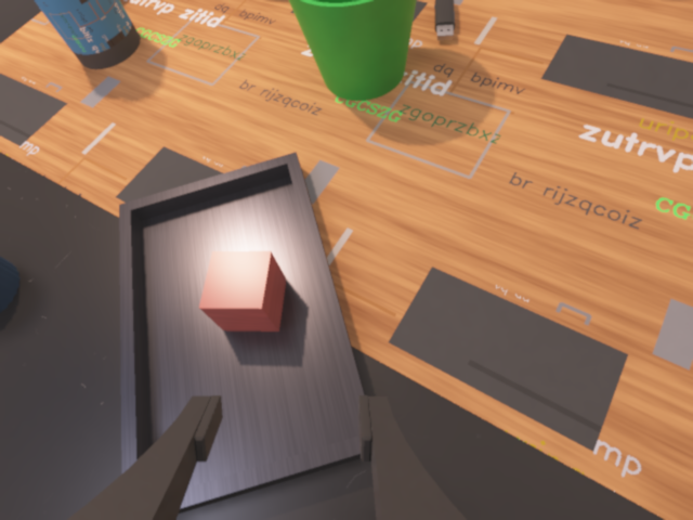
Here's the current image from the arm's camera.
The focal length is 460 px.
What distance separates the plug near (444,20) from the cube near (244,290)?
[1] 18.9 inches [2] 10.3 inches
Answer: 2
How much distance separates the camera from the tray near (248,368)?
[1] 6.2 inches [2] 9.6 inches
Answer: 2
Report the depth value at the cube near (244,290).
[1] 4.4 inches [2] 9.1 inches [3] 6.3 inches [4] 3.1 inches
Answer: 2
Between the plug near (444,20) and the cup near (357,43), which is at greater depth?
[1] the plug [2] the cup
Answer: 1
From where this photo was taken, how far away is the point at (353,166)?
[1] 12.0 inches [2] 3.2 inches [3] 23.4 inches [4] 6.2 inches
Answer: 1
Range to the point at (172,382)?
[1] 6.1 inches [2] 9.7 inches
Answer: 2
